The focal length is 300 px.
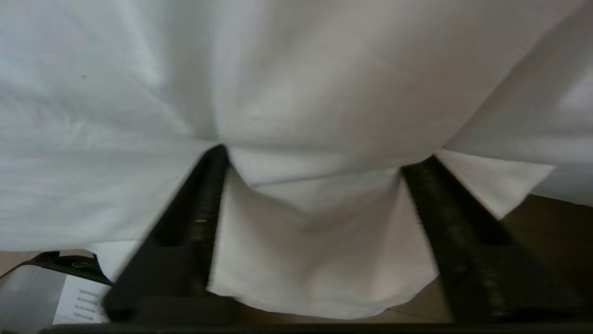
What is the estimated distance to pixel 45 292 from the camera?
41.6 centimetres

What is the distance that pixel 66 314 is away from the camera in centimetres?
40.1

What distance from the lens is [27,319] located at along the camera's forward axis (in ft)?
1.36

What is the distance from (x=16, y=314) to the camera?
1.378 ft

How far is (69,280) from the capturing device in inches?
16.17
